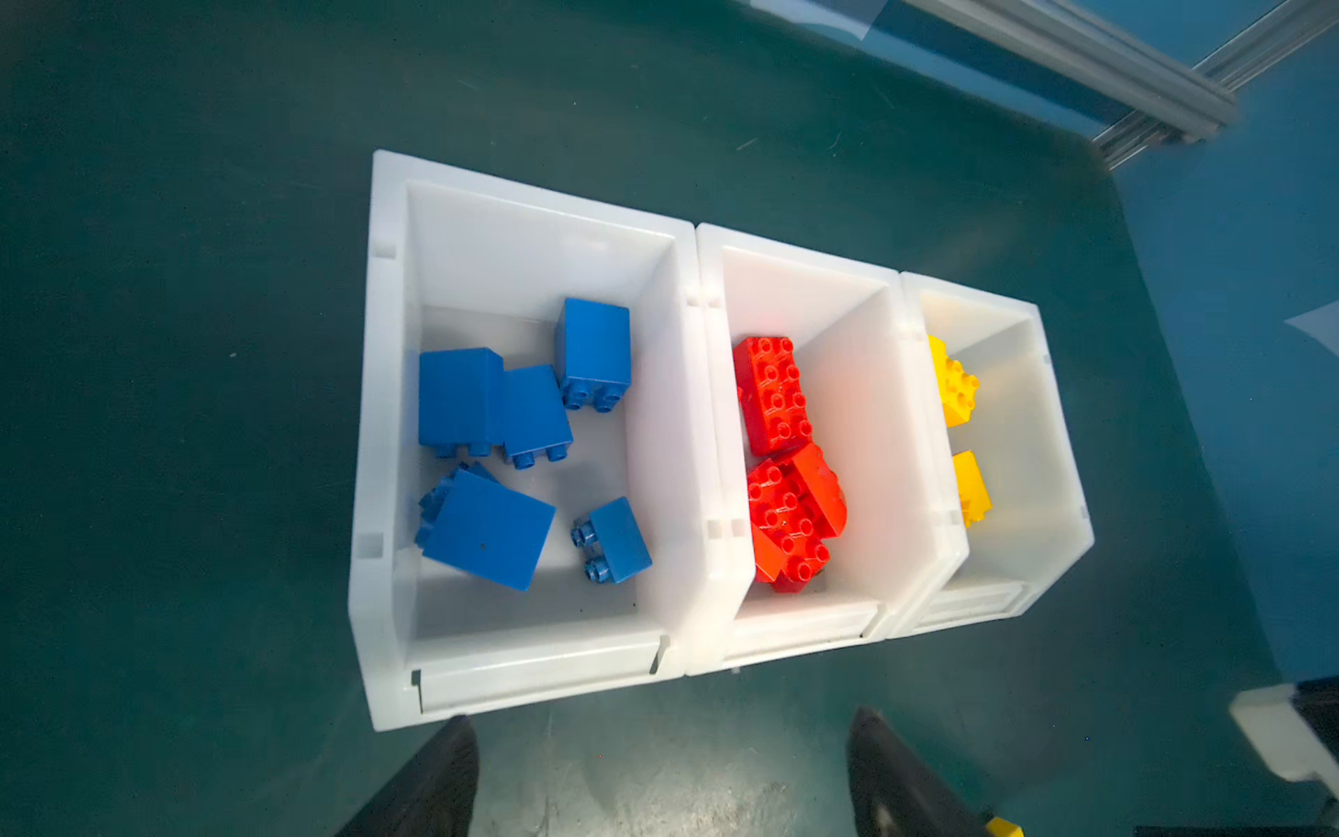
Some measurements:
Prompt: Would a robot be mistaken if it reported that the yellow brick located at (x=959, y=385) appears left of the blue brick located at (x=593, y=338) in the camera image? Return JSON.
Response: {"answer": "yes"}

Prompt: Which direction, left or right in the image, do you nudge the blue brick located at (x=593, y=338) to move it farther from the yellow brick located at (x=959, y=385)? Return JSON.
Response: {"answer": "left"}

